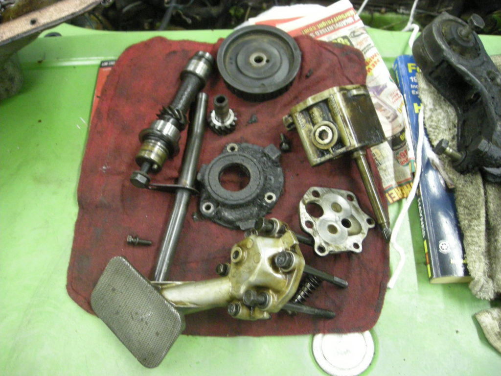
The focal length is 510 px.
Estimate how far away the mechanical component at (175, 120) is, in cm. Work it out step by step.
Endpoints: (213, 59), (131, 182)
Physical size ≈ 16.6 cm
Size in pixels = √((213 - 131)² + (182 - 59)²) = 148 px
Depth = focal length · physical size / size in pixels = 510 · 16.6 / 148 = 57.2 cm
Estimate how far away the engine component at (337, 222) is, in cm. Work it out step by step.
Endpoints: (299, 222), (375, 222)
Physical size ≈ 8.0 cm
Size in pixels = 375 - 299 = 76 px
Depth = focal length · physical size / size in pixels = 510 · 8.0 / 76 = 53.7 cm
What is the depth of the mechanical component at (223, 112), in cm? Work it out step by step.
Endpoints: (222, 94), (222, 134)
Physical size ≈ 4.5 cm
Size in pixels = 134 - 94 = 40 px
Depth = focal length · physical size / size in pixels = 510 · 4.5 / 40 = 57.4 cm
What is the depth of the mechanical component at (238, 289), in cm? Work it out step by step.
Endpoints: (120, 341), (341, 279)
Physical size ≈ 21.9 cm
Size in pixels = √((341 - 120)² + (341 - 279)²) = 230 px
Depth = focal length · physical size / size in pixels = 510 · 21.9 / 230 = 48.6 cm
